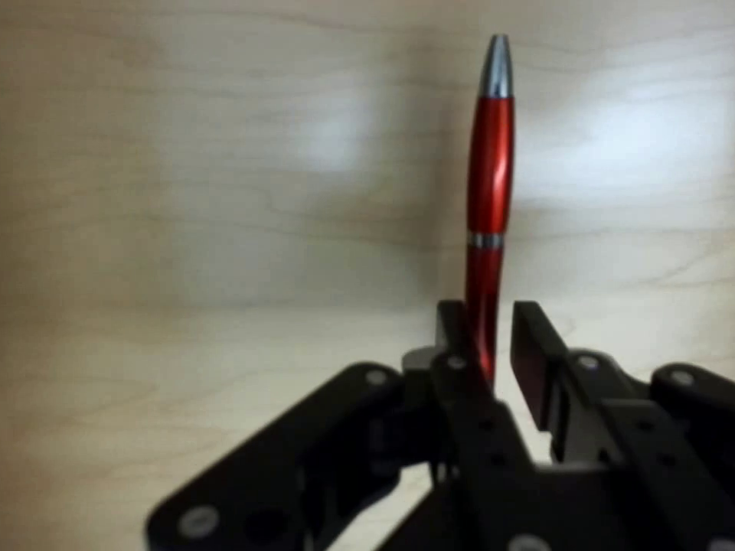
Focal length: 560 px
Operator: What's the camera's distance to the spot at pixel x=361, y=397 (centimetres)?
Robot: ~11.3cm.
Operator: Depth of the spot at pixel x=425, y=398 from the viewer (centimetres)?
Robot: ~12.2cm.
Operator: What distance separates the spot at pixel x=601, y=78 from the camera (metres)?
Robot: ~0.168m.
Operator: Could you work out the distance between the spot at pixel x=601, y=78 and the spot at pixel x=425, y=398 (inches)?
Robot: ~4.5in.
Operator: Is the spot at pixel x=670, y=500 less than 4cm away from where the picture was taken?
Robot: No.
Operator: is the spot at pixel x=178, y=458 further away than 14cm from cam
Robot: Yes.
